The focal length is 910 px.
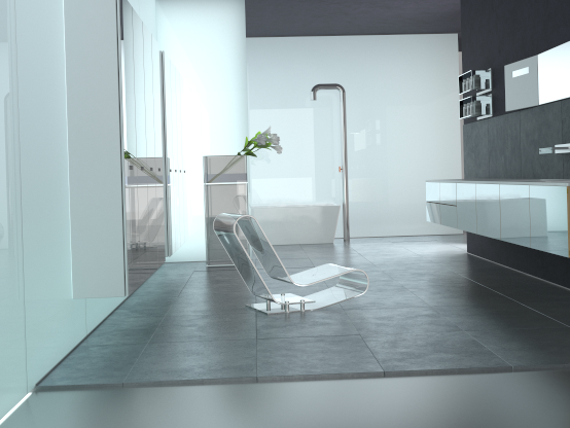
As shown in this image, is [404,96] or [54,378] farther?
[404,96]

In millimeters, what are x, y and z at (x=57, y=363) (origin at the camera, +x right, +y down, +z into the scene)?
(-1486, 975, 6028)

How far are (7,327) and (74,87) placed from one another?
7.32ft

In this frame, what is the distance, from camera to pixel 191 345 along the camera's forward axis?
21.6 ft

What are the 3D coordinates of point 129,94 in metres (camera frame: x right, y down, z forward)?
(-1.18, -0.91, 6.90)

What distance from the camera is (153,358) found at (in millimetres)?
6153

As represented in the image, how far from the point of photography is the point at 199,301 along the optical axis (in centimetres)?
887

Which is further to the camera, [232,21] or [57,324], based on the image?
[232,21]

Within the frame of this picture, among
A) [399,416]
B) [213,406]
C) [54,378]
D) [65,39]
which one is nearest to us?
[399,416]

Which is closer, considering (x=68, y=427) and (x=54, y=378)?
(x=68, y=427)

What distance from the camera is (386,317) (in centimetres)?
757

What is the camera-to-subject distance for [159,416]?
4.74m

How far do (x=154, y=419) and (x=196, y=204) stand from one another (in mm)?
8479

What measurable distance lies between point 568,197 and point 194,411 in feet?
11.2

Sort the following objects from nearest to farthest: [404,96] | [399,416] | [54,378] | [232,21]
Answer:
1. [399,416]
2. [54,378]
3. [232,21]
4. [404,96]

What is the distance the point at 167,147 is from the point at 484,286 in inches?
144

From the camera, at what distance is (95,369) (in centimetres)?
585

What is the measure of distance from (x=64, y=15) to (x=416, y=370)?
3486mm

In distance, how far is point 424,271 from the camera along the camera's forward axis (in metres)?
11.0

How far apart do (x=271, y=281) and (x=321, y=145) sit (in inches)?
270

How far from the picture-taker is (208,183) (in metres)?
12.3

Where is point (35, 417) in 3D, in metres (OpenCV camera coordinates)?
(-1.29, 1.05, 4.80)

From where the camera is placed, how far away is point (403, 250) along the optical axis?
45.8 feet
